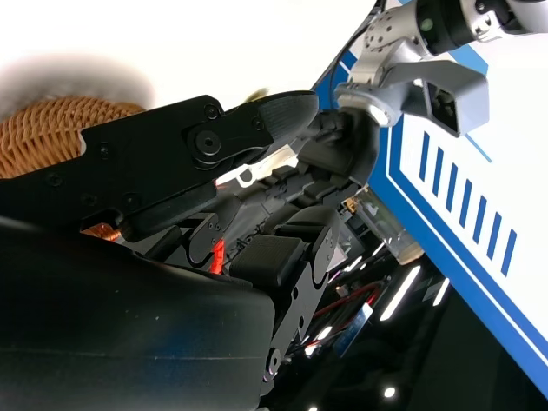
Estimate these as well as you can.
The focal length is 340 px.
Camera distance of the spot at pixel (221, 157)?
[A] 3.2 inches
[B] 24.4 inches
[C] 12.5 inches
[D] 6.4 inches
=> A
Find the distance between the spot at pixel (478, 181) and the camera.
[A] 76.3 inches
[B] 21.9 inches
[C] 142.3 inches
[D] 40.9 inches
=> D
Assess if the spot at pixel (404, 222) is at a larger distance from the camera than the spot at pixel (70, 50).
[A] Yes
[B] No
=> A
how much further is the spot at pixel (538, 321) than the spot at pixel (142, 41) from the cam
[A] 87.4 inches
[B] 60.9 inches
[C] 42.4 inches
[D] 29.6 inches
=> D
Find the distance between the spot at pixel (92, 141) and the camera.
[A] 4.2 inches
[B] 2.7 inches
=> B
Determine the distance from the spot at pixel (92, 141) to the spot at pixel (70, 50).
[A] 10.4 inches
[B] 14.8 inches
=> A
